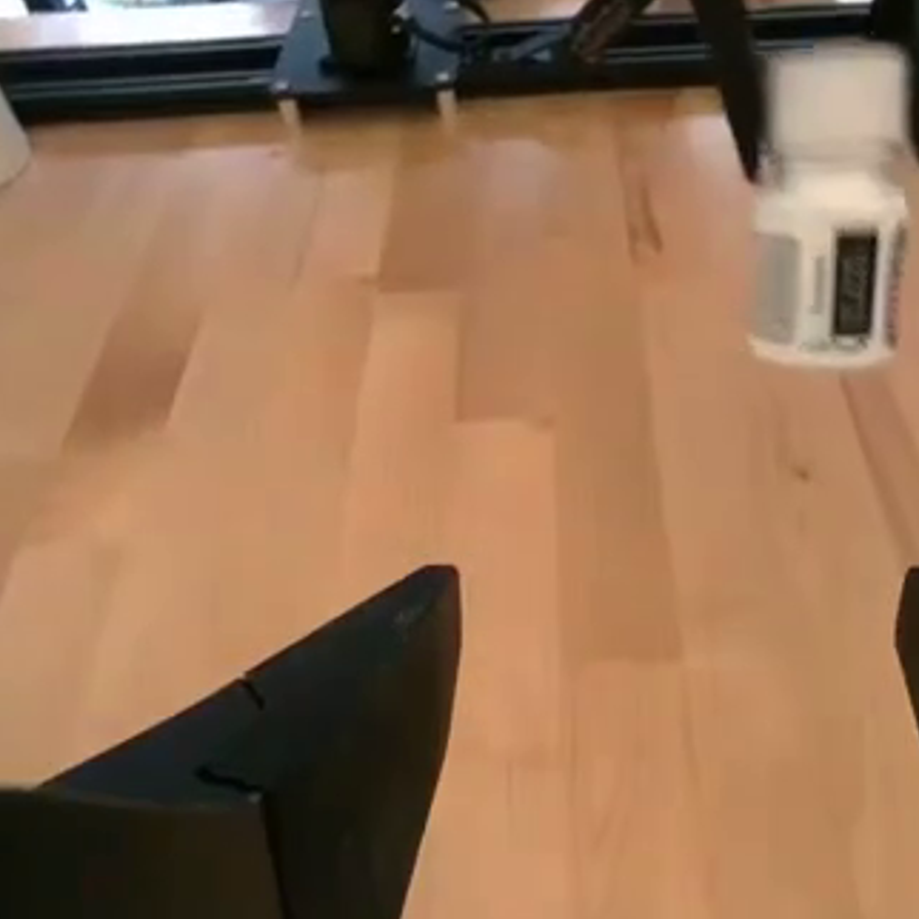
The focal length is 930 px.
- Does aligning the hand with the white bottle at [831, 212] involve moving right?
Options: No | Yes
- Yes
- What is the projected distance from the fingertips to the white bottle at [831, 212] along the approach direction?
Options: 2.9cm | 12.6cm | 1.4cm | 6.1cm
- 12.6cm
